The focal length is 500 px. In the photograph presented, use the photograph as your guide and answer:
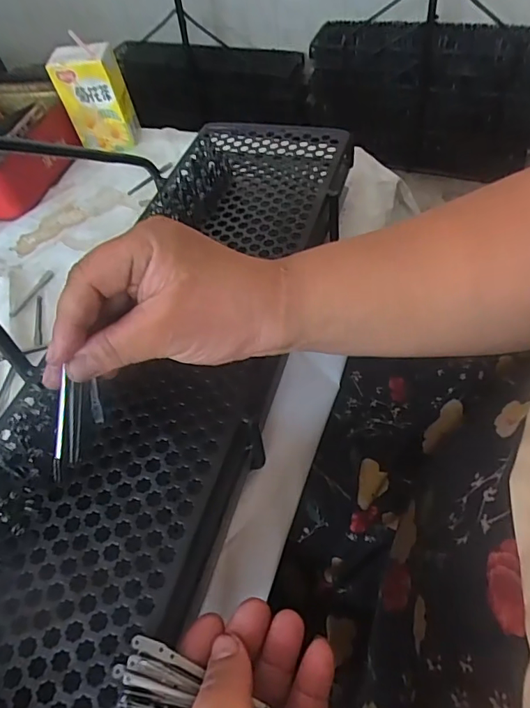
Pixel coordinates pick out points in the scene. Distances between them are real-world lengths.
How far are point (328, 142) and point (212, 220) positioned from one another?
0.471ft

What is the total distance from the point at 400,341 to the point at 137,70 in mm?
1433

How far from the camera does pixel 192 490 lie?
26.2 centimetres

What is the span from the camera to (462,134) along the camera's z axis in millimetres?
1295

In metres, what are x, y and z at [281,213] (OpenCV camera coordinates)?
(0.013, -0.109, 0.388)

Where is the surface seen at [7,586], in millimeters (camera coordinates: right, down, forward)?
(-123, 111, 239)

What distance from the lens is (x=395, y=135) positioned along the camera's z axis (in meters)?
1.316

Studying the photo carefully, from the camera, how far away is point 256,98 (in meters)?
1.343

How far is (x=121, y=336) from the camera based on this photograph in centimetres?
24.5

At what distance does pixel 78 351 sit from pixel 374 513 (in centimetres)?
25.3

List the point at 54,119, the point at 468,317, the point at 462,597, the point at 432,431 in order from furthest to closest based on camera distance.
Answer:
the point at 54,119 → the point at 432,431 → the point at 468,317 → the point at 462,597

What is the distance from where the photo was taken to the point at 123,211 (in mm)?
526

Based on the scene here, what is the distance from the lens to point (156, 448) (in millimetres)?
277

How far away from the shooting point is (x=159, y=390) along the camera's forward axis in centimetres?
30.0

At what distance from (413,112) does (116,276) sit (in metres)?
1.270

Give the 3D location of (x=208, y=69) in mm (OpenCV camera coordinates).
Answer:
(-149, -756, 1329)

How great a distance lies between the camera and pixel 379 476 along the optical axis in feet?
1.204

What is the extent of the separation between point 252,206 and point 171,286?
18.5 cm

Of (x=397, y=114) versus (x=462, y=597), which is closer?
(x=462, y=597)

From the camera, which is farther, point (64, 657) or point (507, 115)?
point (507, 115)

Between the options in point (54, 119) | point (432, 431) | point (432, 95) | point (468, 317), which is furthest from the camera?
point (432, 95)

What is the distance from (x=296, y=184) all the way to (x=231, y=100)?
1098mm

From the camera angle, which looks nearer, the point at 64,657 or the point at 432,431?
the point at 64,657
